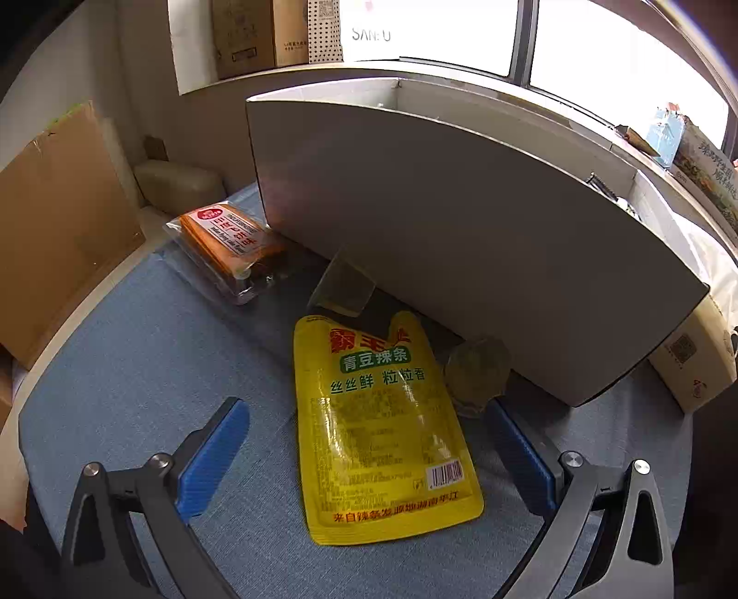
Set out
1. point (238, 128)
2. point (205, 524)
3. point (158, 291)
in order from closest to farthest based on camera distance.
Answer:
point (205, 524) → point (158, 291) → point (238, 128)

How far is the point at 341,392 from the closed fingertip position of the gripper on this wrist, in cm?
1.3

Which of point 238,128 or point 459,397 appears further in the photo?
point 238,128

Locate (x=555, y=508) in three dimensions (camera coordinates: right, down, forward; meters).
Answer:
(0.051, 0.050, 0.049)

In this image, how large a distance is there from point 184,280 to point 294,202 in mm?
116

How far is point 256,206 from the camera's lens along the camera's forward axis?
0.884ft

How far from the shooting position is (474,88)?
0.23 m

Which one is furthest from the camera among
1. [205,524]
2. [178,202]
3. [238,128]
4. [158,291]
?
[178,202]

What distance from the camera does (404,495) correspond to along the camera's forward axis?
11.2 cm

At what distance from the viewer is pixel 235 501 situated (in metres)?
0.12

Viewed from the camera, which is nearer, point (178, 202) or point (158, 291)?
point (158, 291)

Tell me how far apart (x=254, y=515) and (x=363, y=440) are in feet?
0.24

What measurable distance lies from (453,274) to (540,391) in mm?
97

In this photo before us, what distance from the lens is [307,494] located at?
11.6 centimetres

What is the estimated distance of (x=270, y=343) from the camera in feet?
0.57

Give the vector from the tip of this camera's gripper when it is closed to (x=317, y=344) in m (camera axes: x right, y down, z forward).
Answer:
(-0.026, -0.023, 0.017)

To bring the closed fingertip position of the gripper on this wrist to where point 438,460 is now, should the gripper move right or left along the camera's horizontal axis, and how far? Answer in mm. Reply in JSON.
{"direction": "right", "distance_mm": 34}

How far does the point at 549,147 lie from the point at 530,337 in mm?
215

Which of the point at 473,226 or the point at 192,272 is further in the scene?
the point at 192,272

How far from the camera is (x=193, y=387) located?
15.2 cm

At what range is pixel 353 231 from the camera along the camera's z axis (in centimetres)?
17.6

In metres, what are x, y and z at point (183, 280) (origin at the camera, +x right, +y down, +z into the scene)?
(-0.154, -0.032, 0.206)

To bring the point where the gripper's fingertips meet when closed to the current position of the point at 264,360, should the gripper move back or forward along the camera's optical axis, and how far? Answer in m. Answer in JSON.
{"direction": "forward", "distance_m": 0.037}

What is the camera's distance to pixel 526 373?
0.16m

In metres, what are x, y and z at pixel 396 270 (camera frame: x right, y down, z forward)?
(0.020, -0.030, 0.175)

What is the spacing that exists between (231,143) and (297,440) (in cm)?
65.3

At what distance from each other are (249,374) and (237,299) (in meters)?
0.06
